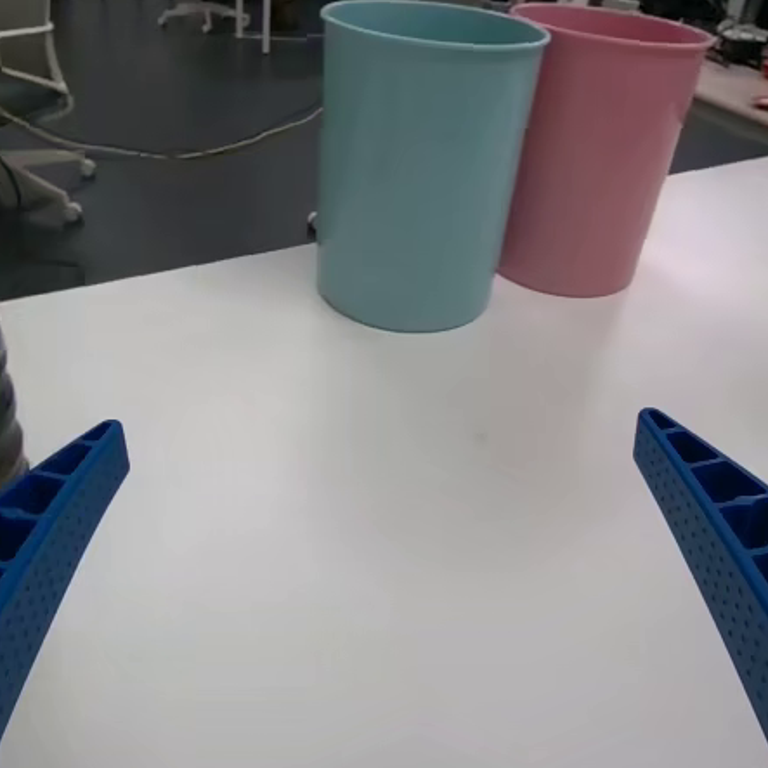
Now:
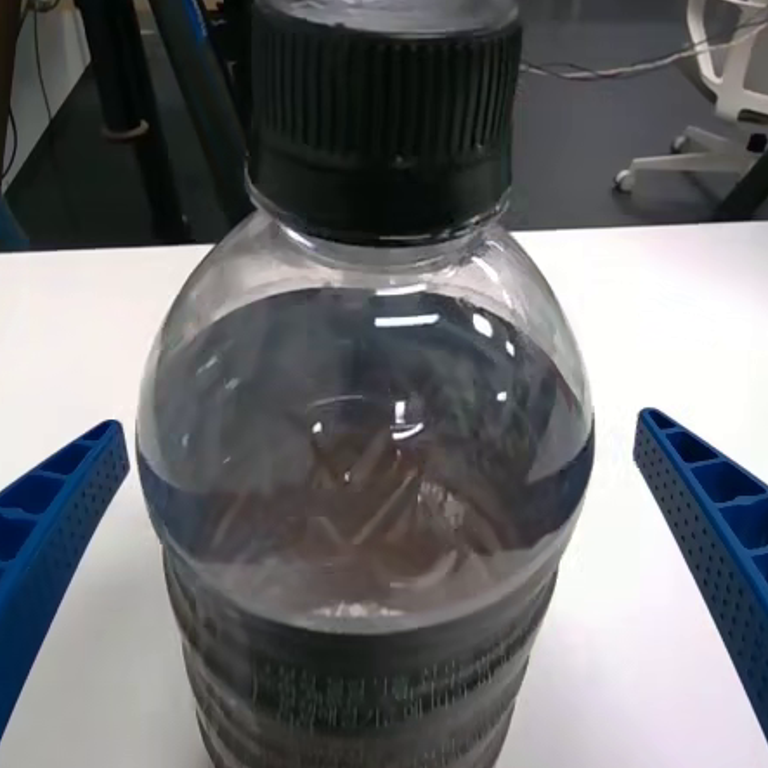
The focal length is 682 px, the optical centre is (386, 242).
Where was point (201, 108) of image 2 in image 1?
out of view
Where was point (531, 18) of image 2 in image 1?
[225, 80]
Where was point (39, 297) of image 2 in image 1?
out of view
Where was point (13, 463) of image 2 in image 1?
out of view
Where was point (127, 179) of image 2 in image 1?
out of view
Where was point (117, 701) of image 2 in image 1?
out of view
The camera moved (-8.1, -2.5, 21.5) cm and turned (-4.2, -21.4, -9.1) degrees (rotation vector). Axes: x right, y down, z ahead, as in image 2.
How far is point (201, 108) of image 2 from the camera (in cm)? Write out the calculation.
Match in image 1: out of view, so can't triangulate
Depth by eye ≈ 58.1 cm
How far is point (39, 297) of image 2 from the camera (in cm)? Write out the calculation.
Match in image 1: out of view, so can't triangulate
Depth by eye ≈ 31.3 cm
